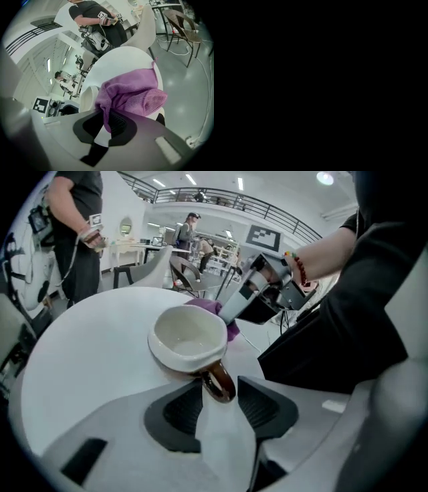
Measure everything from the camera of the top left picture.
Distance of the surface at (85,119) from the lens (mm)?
65 millimeters
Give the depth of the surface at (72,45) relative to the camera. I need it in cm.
193.1 centimeters
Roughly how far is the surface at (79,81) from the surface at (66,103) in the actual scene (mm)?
1665 millimeters
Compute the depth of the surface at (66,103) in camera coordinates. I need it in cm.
15.3 centimeters
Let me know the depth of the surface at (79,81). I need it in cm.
160.8 centimeters
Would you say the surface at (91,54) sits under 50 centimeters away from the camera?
no
